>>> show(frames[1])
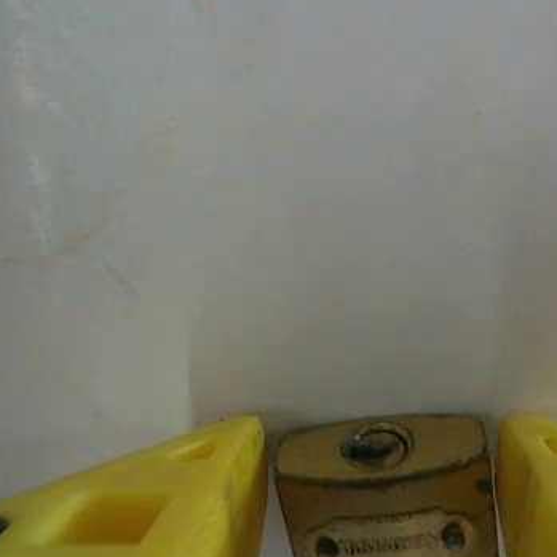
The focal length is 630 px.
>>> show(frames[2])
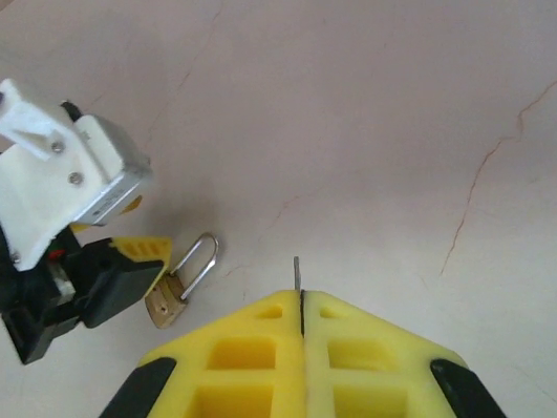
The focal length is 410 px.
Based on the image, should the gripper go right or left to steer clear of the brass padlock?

right

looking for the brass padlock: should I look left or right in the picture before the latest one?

right

